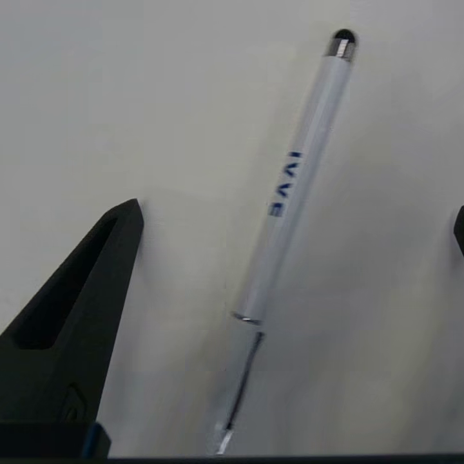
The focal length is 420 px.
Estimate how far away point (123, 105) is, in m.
0.11
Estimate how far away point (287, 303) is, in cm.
11.8
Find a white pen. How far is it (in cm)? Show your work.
Position in the image: (285, 203)
Edge pixels: (212, 435), (344, 29)
Apparent span = sqrt((344 - 212)^2 + (435 - 29)^2) = 427 px
Real span ≈ 12.1 cm
Depth = focal length * real span / apparent span = 420 * 12.1 / 427 = 11.9 cm
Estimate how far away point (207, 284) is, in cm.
11.6
